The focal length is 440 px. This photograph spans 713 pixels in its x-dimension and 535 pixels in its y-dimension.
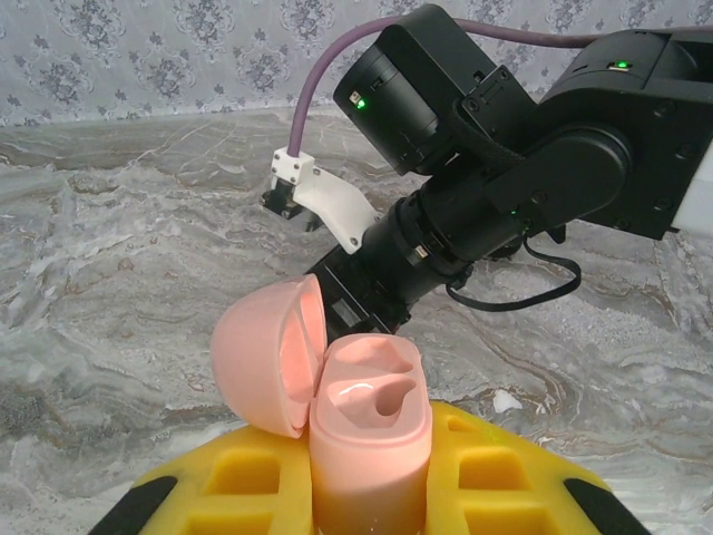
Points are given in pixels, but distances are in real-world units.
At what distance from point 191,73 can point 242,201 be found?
0.667ft

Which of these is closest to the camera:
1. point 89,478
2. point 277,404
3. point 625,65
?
point 277,404

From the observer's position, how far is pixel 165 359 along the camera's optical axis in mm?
336

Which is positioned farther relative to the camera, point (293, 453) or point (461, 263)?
point (461, 263)

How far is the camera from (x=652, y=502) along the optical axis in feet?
0.970

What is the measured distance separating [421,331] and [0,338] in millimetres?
334

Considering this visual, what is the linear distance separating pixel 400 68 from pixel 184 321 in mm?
262

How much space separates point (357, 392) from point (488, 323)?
12.59 inches

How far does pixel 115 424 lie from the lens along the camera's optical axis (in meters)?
0.303

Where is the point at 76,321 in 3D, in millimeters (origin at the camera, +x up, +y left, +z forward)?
(-43, 232, 351)

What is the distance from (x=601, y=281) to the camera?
41.5 centimetres

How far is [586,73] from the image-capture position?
0.553 ft

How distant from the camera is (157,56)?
505mm

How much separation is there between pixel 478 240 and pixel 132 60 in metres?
0.480

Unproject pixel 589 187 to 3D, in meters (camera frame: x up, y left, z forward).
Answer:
(0.031, -0.088, 0.167)

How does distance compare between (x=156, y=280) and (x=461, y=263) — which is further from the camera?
(x=156, y=280)

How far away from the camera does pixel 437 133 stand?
21.7cm

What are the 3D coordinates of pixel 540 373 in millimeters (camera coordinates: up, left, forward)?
(-85, -144, 350)

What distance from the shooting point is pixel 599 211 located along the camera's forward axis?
182mm

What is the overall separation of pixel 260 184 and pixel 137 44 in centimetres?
22.0

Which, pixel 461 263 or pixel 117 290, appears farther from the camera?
pixel 117 290

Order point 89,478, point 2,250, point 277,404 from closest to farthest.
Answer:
point 277,404
point 89,478
point 2,250

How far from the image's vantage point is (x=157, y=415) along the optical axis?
309 mm
